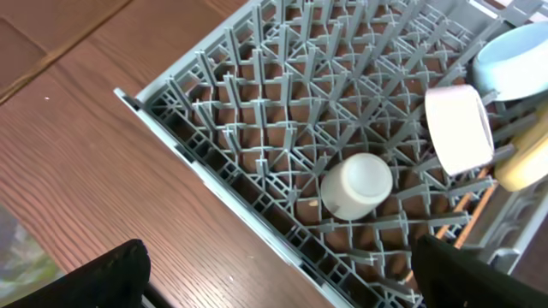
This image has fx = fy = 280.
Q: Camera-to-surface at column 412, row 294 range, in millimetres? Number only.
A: 310
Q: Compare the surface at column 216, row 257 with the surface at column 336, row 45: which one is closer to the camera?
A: surface at column 216, row 257
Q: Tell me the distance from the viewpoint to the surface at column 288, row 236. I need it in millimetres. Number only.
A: 373
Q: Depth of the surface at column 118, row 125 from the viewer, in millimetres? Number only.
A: 432
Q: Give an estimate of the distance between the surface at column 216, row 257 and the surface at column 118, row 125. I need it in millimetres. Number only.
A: 254
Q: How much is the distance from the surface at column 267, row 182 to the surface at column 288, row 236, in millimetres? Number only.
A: 79
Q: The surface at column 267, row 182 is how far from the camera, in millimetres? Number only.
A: 395
